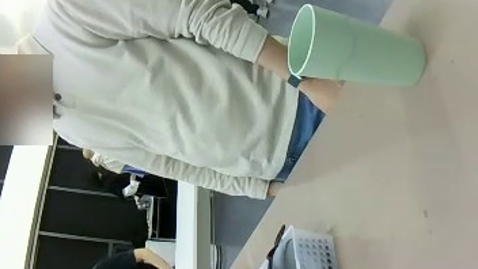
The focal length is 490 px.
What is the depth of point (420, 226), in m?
0.568
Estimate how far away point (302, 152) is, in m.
1.070
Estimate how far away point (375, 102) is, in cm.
71.1
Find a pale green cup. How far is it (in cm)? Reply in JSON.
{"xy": [332, 45], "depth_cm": 54.6}
